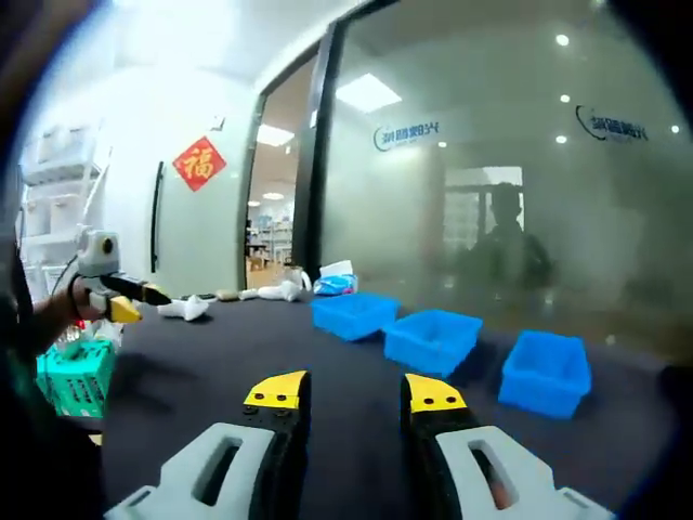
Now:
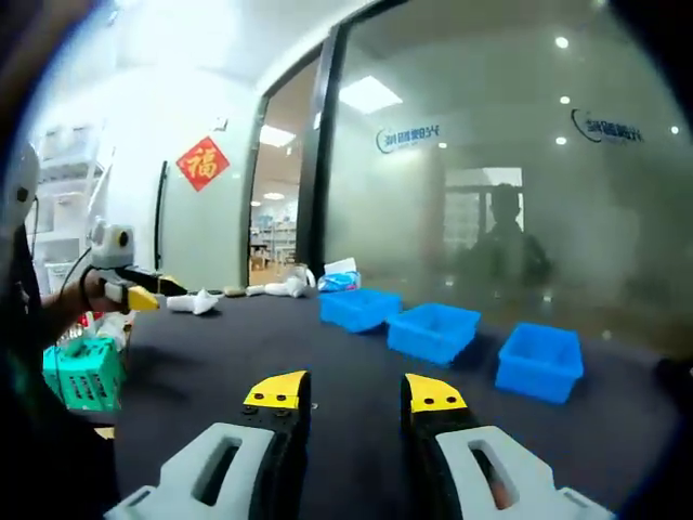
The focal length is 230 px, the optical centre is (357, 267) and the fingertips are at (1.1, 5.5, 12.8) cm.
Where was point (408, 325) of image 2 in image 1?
[405, 334]
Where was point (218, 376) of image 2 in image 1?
[210, 381]
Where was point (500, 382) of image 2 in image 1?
[504, 397]
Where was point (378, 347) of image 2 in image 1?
[374, 356]
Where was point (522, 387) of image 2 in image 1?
[526, 402]
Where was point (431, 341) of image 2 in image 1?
[429, 352]
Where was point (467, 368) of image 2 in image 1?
[467, 380]
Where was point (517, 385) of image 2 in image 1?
[521, 400]
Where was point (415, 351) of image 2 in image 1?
[412, 361]
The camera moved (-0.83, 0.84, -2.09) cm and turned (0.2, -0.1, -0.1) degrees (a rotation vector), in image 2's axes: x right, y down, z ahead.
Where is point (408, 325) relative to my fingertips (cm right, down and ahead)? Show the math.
Match in image 1: (405, 334)
Lens distortion: small
With the camera's turn undone = (405, 334) rotated by (-0.2, 0.1, 0.1) degrees = (405, 335)
Shift in y = 335 − 325 = 10 px
Pixels from centre = 335 − 267 = 68 px
Depth = (focal length × move down − pixels from centre × move ahead) ÷ shift = (230 × 0.84 − 68 × (-2.09)) ÷ 10 = (193.2 − (-142.12)) ÷ 10 = 335.32 ÷ 10 = 33.5 cm
Right of the camera ≈ 7.8 cm
Down from the camera ≈ 8.9 cm
Offset = (right, down, depth) − fingertips = (7.8, 8.9, 33.5) − (1.1, 5.5, 12.8) = (6.7, 3.4, 20.7) cm
Would closing now pinch that exact spot? no
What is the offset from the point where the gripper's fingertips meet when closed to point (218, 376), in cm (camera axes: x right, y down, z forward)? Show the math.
Match in image 1: (210, 381)
Lens distortion: too large to triangulate
Depth by eye ≈ 22.7 cm
Right of the camera ≈ -17.6 cm
Down from the camera ≈ 13.8 cm
Offset = (right, down, depth) − fingertips = (-17.6, 13.8, 22.7) − (1.1, 5.5, 12.8) = (-18.7, 8.3, 9.9) cm
Would closing now pinch that exact spot? no
